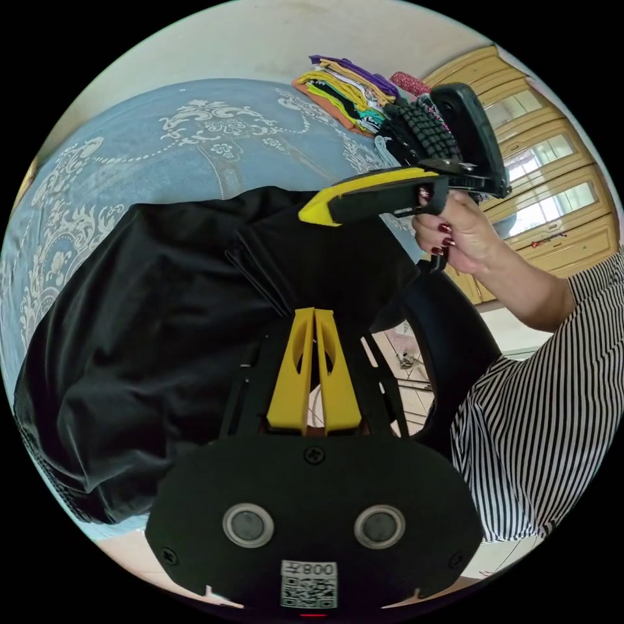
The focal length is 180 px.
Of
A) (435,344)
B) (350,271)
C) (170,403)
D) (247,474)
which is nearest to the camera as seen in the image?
(247,474)

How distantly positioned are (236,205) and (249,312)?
210mm

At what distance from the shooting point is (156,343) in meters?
0.202

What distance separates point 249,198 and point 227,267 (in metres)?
0.155

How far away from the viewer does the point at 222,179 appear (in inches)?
12.48

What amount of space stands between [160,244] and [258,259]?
0.553 ft

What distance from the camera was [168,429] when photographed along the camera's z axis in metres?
0.185

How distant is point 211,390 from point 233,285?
0.536 ft

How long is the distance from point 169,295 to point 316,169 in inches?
21.08

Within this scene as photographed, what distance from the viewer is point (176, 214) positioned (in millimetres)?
238

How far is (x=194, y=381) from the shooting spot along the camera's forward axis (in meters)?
0.221

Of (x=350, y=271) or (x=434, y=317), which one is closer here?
(x=350, y=271)

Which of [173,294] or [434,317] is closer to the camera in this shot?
[173,294]

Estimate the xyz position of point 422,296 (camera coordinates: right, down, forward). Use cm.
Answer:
(40.2, -8.4, 61.1)

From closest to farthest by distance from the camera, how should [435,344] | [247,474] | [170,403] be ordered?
[247,474], [170,403], [435,344]

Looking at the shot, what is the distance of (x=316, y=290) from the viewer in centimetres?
33.5

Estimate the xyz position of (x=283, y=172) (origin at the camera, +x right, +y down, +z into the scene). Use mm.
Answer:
(-84, -393, 397)

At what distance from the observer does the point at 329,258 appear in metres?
0.359

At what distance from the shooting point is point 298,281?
0.322 m

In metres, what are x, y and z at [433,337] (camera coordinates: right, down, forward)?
(0.433, 0.069, 0.583)

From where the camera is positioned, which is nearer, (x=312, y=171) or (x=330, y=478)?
(x=330, y=478)

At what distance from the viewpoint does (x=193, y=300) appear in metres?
0.238

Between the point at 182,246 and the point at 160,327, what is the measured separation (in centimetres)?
13.2
